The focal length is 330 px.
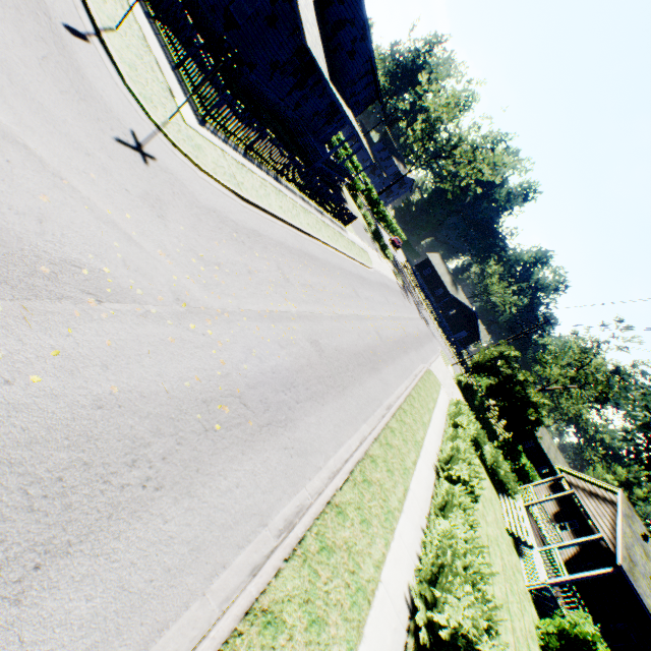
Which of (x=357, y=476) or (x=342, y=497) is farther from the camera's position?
(x=357, y=476)

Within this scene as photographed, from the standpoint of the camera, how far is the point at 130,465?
12.9 ft

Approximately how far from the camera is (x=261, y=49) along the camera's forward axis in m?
18.2

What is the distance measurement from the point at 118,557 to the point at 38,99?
722cm

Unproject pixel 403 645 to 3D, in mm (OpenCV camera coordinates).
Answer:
(1515, 6227, 6336)

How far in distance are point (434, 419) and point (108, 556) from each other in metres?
17.3

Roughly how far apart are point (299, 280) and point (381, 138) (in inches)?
3075

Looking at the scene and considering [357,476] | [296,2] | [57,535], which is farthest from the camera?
[296,2]

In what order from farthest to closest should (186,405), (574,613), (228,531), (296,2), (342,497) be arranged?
(296,2)
(574,613)
(342,497)
(186,405)
(228,531)

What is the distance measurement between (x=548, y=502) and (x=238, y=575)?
36685 mm

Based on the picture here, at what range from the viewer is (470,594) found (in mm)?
7770

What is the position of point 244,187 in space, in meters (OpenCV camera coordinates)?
(-2.85, -4.85, 11.45)

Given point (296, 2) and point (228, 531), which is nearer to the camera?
point (228, 531)

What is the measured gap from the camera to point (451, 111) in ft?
160

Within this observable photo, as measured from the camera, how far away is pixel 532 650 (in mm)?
12883

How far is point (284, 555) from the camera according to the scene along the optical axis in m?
5.02

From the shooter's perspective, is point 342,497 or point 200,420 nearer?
point 200,420

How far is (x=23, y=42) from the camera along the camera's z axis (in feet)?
19.6

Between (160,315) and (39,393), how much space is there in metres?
2.17

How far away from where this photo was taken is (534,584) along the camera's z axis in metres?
16.9

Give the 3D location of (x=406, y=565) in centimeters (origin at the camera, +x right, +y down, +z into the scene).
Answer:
(197, 583, 792)

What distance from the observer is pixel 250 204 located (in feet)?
37.6

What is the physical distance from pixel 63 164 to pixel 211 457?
209 inches
